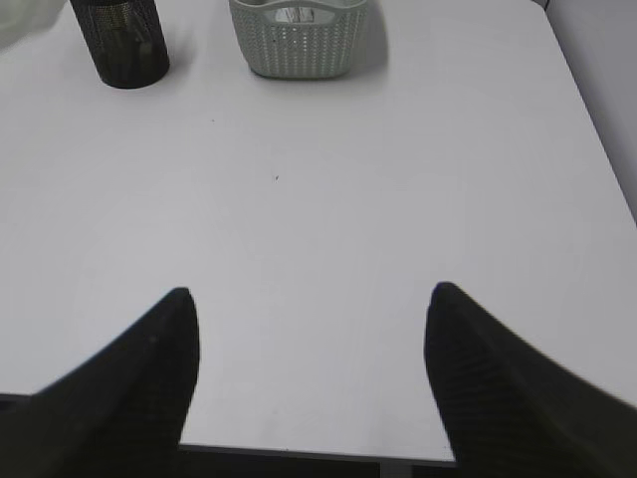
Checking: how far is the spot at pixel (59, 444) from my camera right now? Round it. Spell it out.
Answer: six centimetres
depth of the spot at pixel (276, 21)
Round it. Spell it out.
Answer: forty-eight centimetres
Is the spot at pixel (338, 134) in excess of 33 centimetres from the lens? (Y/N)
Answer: Y
